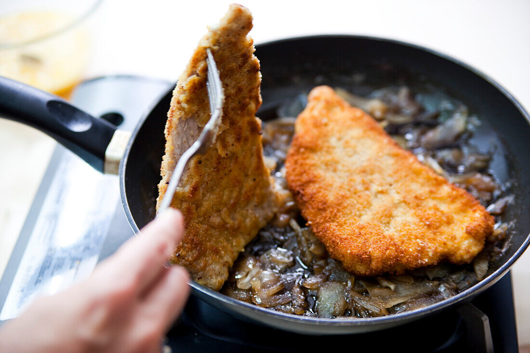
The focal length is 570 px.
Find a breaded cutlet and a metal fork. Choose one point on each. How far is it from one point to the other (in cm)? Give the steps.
Breaded cutlet: at (229, 163), depth ≈ 43.4 cm
Metal fork: at (206, 131), depth ≈ 30.4 cm
Offset across the image ≈ 1.5 cm
Depth offset = 43.4 - 30.4 = 13.0 cm
Straight-line distance = sqrt(offset across the image^2 + depth offset^2) = sqrt(1.5^2 + 13.0^2) = 13.1 cm
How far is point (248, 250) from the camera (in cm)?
47.6
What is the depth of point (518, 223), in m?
0.48
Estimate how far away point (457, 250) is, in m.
0.44
